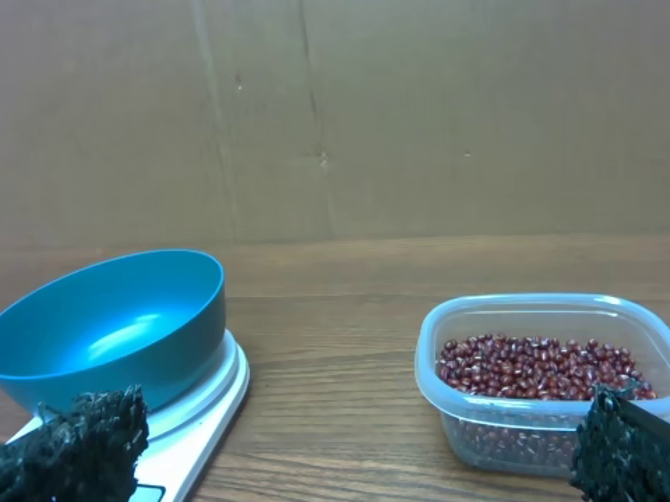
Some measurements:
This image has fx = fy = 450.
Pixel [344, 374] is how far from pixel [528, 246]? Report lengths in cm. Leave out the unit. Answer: 31
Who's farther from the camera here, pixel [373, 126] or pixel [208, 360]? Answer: pixel [373, 126]
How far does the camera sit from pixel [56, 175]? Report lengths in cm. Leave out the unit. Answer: 72
